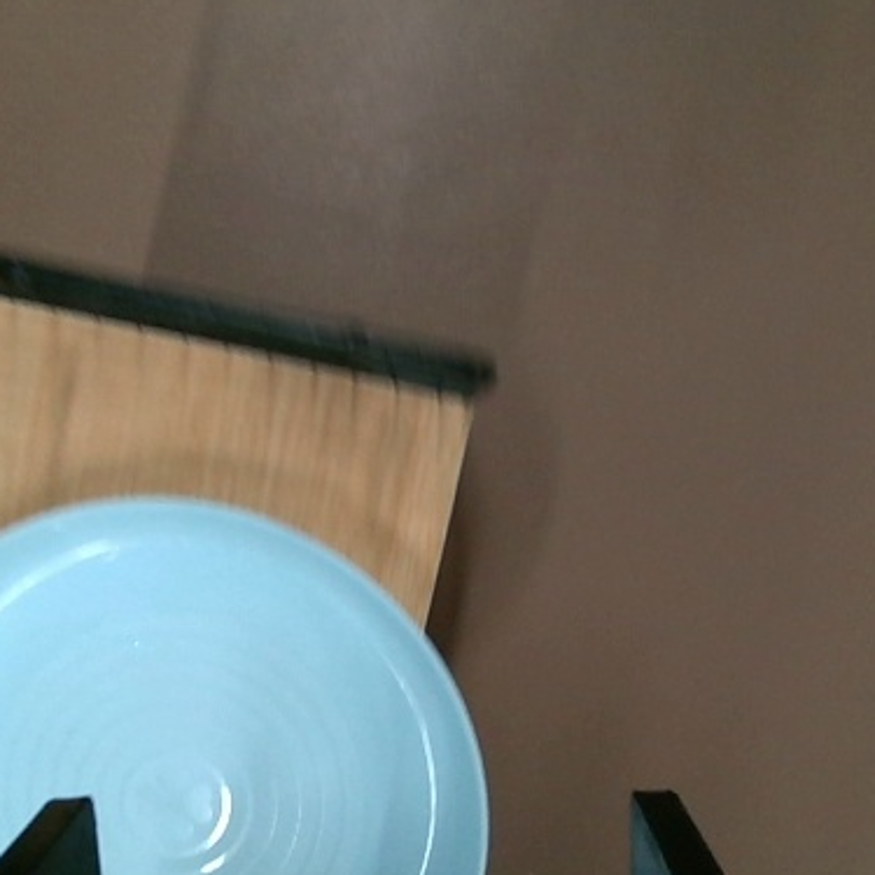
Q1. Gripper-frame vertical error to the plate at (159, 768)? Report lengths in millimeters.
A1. 37 down

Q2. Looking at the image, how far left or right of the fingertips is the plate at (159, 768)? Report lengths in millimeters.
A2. 66 left

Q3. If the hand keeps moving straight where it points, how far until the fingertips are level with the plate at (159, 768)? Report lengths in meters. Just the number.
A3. 0.098

